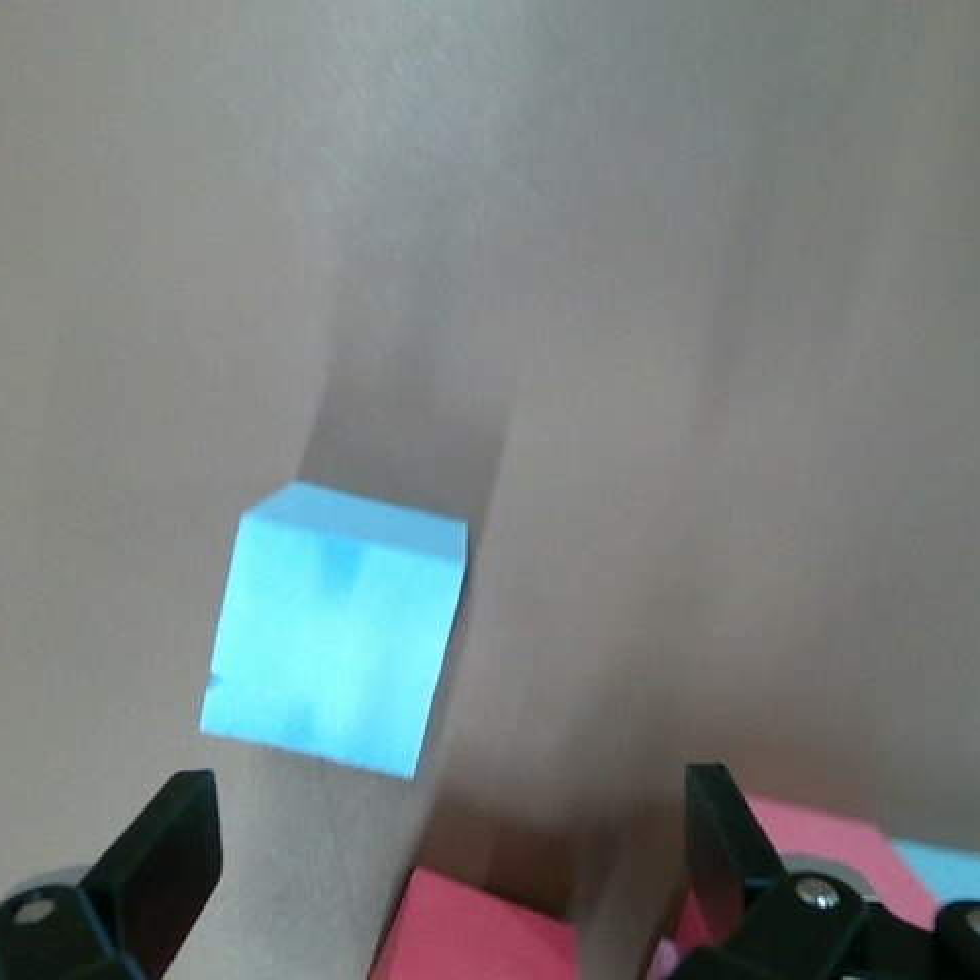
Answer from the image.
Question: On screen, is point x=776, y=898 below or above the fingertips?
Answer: below

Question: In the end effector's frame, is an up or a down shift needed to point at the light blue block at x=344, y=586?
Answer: up

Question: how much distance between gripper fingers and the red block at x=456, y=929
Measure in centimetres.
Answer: 11.7

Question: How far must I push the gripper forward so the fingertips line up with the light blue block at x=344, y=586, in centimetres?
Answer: 4.7

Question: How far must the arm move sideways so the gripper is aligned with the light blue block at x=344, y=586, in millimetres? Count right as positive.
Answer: -31

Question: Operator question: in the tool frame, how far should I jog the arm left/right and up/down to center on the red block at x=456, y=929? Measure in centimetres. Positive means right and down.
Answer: (-0.4, 8.9)

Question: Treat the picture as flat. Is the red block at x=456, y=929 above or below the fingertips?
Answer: below

